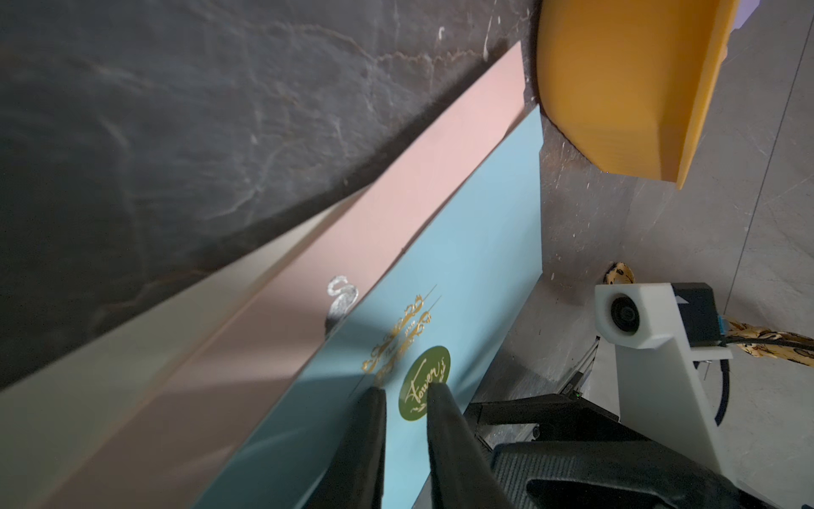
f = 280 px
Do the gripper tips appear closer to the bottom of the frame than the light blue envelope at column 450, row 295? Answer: Yes.
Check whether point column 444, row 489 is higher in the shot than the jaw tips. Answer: No.
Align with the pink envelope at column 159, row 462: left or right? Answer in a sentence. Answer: With respect to the fingers, the pink envelope at column 159, row 462 is located on the left.
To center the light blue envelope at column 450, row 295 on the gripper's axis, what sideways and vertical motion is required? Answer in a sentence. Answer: For a straight-on approach to the light blue envelope at column 450, row 295, shift the end effector 1.8 cm right and 1.7 cm up.
